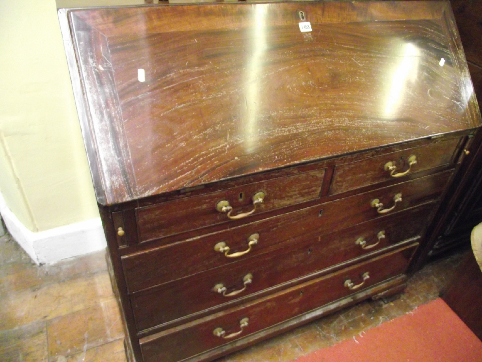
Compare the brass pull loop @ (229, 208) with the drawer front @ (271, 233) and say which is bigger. the drawer front
